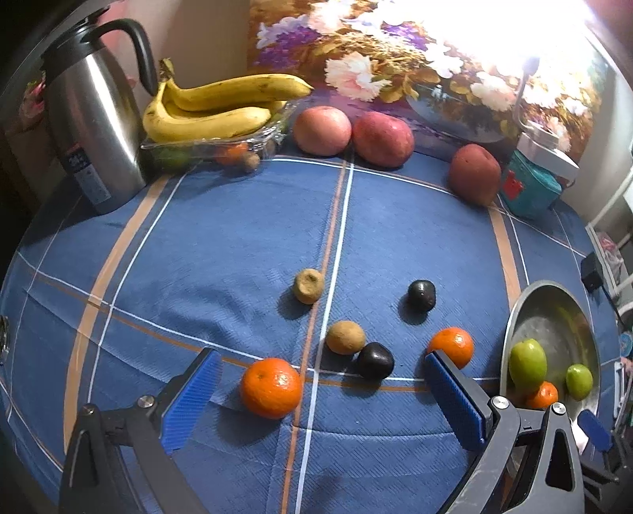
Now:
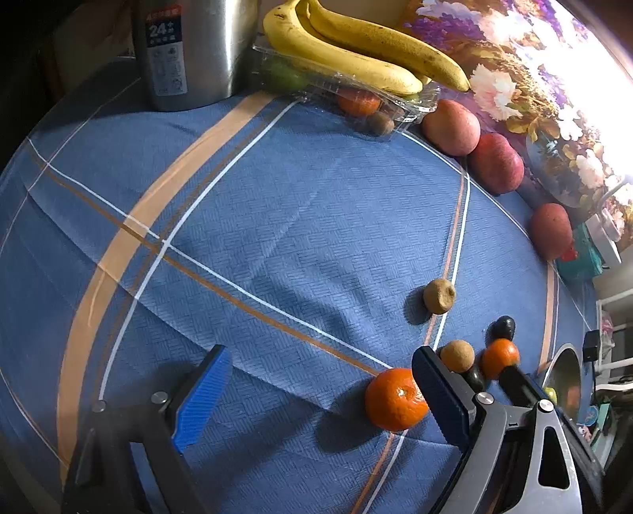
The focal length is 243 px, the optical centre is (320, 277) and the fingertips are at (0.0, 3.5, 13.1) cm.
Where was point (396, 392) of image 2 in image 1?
[252, 378]
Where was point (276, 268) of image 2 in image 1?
[172, 303]
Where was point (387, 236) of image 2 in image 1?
[256, 253]
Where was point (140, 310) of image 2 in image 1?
[102, 352]
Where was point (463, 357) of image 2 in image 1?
[342, 336]
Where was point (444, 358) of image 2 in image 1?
[328, 343]
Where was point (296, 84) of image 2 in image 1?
[180, 160]
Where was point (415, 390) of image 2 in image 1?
[274, 375]
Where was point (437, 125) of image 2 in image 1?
[301, 135]
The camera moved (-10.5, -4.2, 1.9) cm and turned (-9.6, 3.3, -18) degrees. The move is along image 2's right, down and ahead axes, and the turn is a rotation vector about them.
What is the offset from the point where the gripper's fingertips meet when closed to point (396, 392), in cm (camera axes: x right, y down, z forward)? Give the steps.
Same point in image 1: (252, 378)
Lens distortion: too large to triangulate
Depth by eye: about 11.8 cm
Right of the camera: about 4.2 cm
Down from the camera: about 6.3 cm
From the fingertips = (right, down, depth) - fingertips = (4.2, 6.3, 11.8) - (0.0, 3.5, 13.1) = (4.2, 2.8, -1.3) cm
Would closing now pinch that exact spot? no
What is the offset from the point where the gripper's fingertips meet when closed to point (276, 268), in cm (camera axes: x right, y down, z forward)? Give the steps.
Same point in image 1: (172, 303)
Lens distortion: too large to triangulate
Depth by eye: about 15.0 cm
Right of the camera = (x - centre x) * depth / focal length = (276 - 320) * 15.0 / 243 = -2.7 cm
Down from the camera = (y - centre y) * depth / focal length = (268 - 277) * 15.0 / 243 = -0.6 cm
From the fingertips = (right, down, depth) - fingertips = (-2.7, -0.6, 15.0) - (0.0, 3.5, 13.1) = (-2.7, -4.1, 1.9) cm
Would closing now pinch that exact spot? no
